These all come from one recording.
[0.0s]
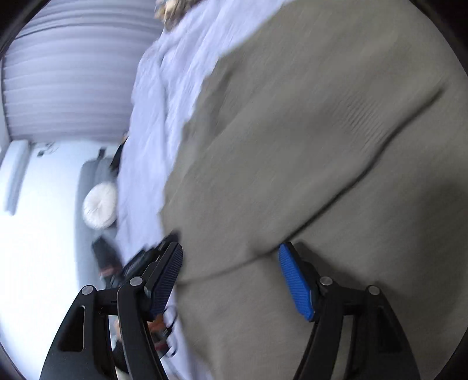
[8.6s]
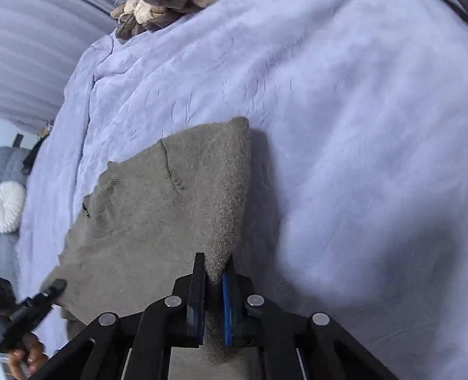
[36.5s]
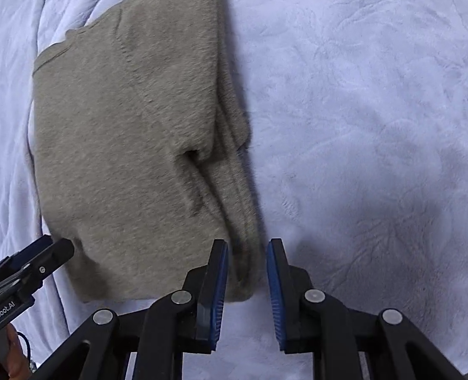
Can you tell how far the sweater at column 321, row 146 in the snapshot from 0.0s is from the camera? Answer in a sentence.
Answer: That's 9.7 centimeters.
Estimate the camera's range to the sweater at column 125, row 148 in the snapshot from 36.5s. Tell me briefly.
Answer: Depth: 15.8 centimeters.
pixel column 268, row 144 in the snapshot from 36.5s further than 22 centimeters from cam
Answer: no
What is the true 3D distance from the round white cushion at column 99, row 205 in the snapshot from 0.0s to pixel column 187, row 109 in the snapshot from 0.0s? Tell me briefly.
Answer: roughly 120.5 centimeters
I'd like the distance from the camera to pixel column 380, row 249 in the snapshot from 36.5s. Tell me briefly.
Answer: 12.8 centimeters or so.
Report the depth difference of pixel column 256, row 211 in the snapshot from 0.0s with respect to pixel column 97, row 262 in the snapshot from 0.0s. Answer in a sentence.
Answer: My estimate is -6.9 centimeters.
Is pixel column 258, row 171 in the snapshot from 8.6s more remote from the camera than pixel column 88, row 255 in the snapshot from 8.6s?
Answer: no
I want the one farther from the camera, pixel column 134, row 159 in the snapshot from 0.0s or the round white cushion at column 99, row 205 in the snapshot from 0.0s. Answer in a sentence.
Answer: The round white cushion at column 99, row 205 in the snapshot from 0.0s is further away.
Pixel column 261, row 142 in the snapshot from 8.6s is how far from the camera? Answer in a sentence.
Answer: Pixel column 261, row 142 in the snapshot from 8.6s sits about 15.8 centimeters away.
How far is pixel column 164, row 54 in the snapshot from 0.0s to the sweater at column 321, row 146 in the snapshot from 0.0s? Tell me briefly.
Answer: Around 60.7 centimeters, point to point.
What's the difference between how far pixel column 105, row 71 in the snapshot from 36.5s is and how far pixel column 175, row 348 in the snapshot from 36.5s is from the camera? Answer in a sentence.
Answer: I'd say 11.8 centimeters.
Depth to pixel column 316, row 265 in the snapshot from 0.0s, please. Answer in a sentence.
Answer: It's 9.8 centimeters away.
